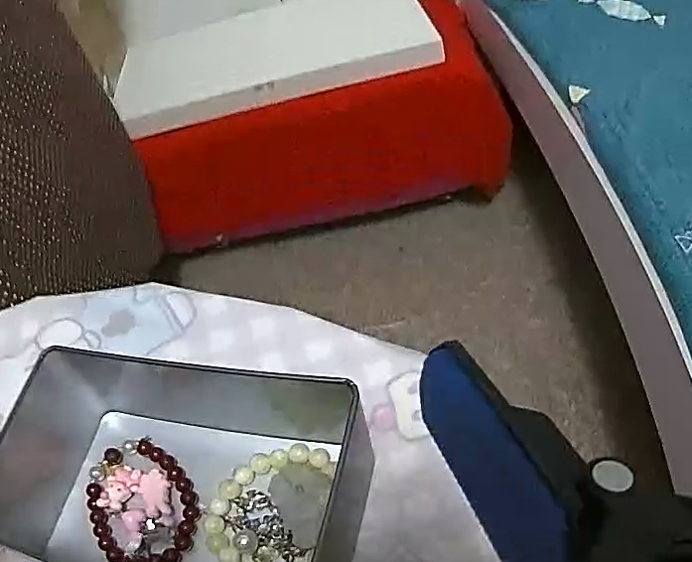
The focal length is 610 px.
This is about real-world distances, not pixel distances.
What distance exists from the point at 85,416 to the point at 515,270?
3.317 ft

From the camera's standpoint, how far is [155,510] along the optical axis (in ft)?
0.859

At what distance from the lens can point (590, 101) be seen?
2.639 ft

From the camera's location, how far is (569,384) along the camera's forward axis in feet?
3.320

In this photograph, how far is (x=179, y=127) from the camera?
106.6 centimetres

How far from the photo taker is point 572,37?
2.927 feet

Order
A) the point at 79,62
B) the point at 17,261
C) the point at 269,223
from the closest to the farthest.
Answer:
the point at 17,261 → the point at 79,62 → the point at 269,223

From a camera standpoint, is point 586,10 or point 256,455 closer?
point 256,455

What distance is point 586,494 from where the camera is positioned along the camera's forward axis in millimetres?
79

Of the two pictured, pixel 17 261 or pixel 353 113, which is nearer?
pixel 17 261

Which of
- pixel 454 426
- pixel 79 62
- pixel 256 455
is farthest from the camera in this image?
pixel 79 62

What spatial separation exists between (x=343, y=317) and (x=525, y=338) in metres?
0.353

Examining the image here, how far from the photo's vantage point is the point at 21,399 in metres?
0.238

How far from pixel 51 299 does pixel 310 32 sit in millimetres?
909

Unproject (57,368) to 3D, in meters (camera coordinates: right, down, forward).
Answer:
(-0.129, 0.044, 0.257)

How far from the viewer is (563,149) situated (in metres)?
0.873

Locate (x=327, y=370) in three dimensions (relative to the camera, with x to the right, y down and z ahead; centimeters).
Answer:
(-0.8, 4.5, 30.5)

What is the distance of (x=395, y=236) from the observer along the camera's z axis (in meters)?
1.283

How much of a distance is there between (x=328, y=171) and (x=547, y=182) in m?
0.507

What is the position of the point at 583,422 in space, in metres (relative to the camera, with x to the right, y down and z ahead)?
(0.409, 0.244, 0.965)

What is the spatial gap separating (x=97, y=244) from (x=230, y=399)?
742mm

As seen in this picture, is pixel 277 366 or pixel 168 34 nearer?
pixel 277 366

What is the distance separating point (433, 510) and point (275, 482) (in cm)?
7.2
